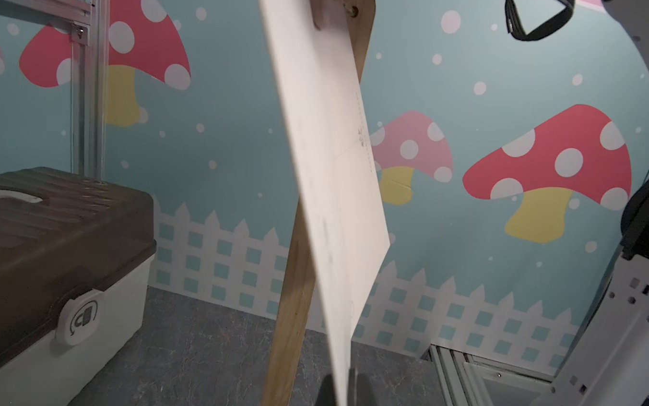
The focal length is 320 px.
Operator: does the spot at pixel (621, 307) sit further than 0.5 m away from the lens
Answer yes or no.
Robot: No.
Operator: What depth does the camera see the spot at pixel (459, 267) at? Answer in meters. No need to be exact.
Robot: 0.61 m.
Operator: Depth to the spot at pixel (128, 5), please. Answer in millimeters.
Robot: 564 mm.
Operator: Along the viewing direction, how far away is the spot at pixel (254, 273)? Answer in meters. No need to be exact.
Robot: 0.66 m.
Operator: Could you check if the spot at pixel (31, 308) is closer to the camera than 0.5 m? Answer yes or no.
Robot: Yes.
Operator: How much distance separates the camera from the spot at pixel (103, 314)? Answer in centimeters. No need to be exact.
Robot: 41 cm.
